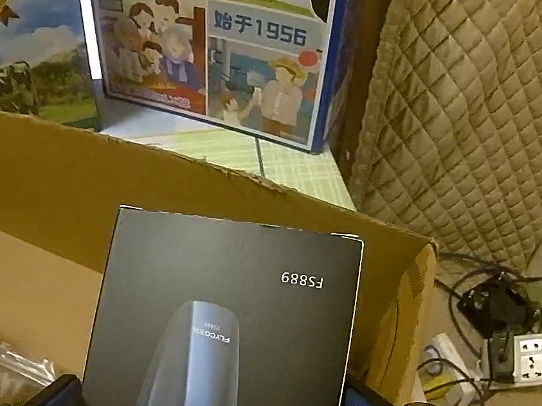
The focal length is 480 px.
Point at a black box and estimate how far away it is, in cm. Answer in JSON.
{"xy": [213, 380], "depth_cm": 10.8}
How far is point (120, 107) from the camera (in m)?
0.453
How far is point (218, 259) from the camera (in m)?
0.117
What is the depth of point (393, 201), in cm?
56.4
